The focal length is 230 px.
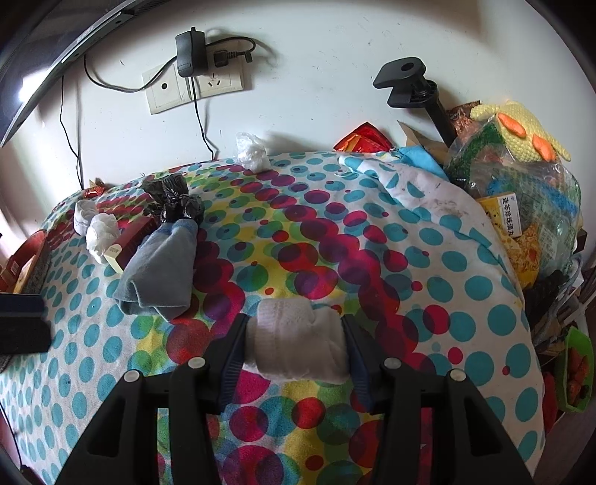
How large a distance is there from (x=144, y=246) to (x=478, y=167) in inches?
15.52

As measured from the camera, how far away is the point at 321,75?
25.7 centimetres

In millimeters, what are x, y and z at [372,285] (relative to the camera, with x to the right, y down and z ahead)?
(56, 19, 157)

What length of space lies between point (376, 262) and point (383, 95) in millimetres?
283

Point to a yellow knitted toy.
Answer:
[518,129]

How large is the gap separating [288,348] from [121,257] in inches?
7.25

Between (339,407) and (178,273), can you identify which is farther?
(178,273)

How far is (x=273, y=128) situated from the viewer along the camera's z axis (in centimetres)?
32.2

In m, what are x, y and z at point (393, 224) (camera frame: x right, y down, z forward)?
(0.096, -0.033, 0.205)

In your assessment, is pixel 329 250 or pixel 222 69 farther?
pixel 222 69

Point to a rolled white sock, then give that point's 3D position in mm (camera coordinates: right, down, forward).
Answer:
[298,341], at (2, 35, 92)

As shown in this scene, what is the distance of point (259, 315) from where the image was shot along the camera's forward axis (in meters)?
0.103

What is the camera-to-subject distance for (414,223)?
20.5 cm

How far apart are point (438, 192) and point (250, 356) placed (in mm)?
229

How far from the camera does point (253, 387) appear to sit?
118 millimetres

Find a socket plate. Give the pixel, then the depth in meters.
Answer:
(229, 83), 0.258 meters

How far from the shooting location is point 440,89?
0.242 meters

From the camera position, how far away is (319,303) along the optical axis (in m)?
0.154

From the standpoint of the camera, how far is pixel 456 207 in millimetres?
183
